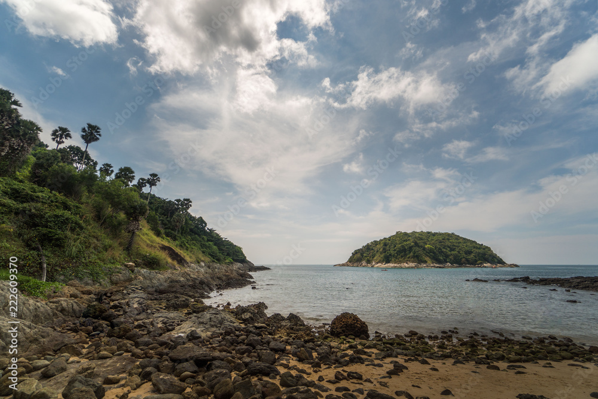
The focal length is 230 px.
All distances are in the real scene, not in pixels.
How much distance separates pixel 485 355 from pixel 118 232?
136ft

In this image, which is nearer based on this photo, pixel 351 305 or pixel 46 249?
pixel 46 249

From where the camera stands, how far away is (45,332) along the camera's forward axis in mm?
8461

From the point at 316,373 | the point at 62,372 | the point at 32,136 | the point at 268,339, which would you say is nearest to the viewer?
the point at 62,372

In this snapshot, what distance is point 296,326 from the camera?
592 inches

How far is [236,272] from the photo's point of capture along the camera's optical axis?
223 ft

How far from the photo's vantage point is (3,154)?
25.0 meters

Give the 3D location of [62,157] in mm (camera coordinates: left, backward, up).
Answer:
(48998, -47469, 8672)

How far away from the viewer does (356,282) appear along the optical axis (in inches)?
2137

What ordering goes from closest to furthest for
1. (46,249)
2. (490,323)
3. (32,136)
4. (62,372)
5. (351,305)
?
(62,372), (46,249), (490,323), (351,305), (32,136)

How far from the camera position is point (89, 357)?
24.9 ft

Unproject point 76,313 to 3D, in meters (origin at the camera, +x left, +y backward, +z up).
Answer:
(11.77, -12.11, -6.00)

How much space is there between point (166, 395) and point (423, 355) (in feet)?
35.5

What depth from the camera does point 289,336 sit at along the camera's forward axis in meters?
13.5

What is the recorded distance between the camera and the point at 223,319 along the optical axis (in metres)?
13.9

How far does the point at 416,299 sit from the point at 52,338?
31499 mm

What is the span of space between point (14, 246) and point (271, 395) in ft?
59.8

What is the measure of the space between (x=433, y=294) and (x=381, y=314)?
17.1 m

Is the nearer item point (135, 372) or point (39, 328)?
point (135, 372)

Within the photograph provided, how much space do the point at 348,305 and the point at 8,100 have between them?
4840 centimetres

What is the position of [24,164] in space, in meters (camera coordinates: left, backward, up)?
(36.03, -30.11, 4.64)

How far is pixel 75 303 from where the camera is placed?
12.3 metres
